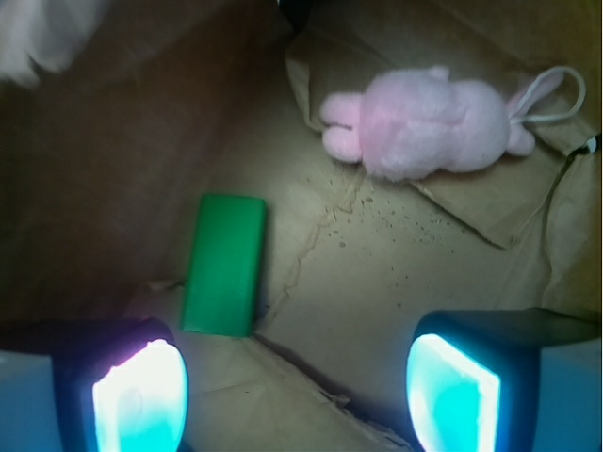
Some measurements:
how much deeper in the frame is the spot at 257,108 than the pink plush bunny seen at 429,123
Use mm.
Answer:
~58 mm
the paper bag seen at 397,274 further than 120 mm from cam
(yes/no)
Answer:
yes
Between the spot at 337,350 and the spot at 482,121, which is further from where the shot was taken?
Answer:
the spot at 337,350
Say how far the paper bag seen at 397,274 is from the pink plush bunny seen at 429,123. Use mm.
Answer:
~70 mm
What's the depth to the spot at 383,370, in mm?
Answer:
~142 mm
Of the spot at 327,357 and the spot at 372,117, which one is farther from the camera?
Answer:
the spot at 327,357
What's the distance to the green block seen at 223,264 from the camera position, in mm?
Answer:
~141 mm
